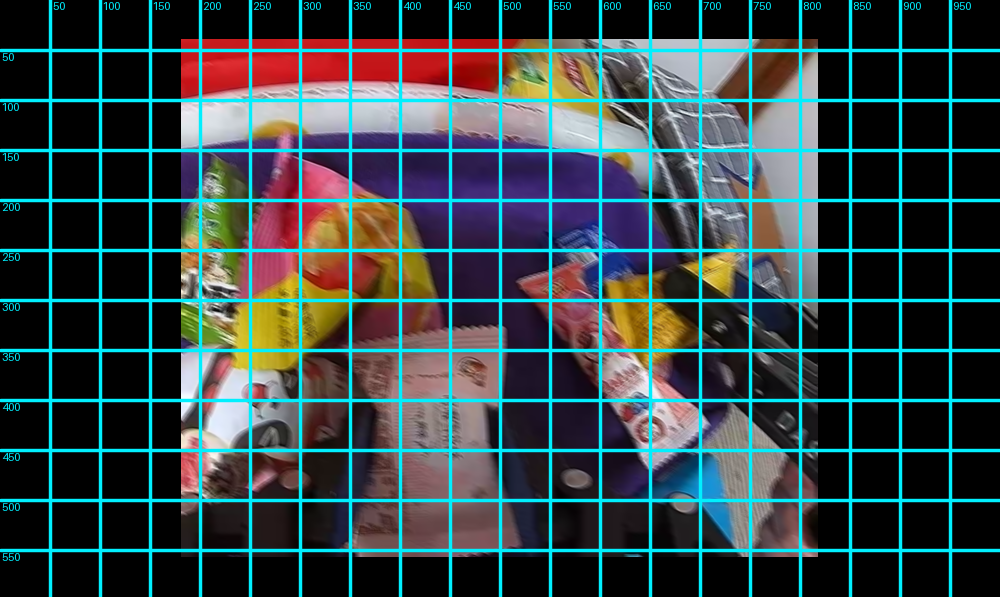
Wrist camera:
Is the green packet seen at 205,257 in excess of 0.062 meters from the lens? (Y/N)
Y.
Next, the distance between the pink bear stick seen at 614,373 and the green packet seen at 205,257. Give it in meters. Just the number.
0.183
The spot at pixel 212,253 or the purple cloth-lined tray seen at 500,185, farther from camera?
purple cloth-lined tray seen at 500,185
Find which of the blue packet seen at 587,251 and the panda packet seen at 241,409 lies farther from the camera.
blue packet
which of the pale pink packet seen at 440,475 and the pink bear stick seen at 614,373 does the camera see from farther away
pink bear stick
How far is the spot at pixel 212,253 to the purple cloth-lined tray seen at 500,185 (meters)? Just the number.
0.173
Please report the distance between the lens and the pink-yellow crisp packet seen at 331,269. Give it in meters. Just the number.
0.102
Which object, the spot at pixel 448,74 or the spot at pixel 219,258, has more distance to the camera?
spot at pixel 448,74
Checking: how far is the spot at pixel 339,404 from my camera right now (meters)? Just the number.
0.106
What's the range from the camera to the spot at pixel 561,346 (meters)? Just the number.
0.202
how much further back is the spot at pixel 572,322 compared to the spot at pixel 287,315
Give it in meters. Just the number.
0.097
